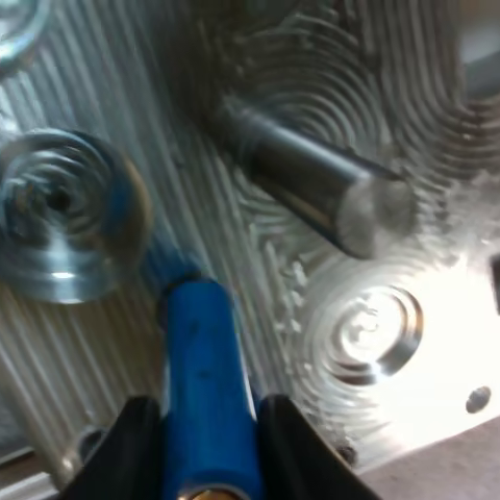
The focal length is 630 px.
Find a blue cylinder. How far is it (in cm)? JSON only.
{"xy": [204, 386], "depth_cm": 10.4}
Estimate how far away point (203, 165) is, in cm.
14.8
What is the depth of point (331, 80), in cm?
14.7
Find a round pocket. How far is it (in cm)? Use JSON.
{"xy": [58, 214], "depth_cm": 15.0}
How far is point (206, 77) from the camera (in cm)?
14.1
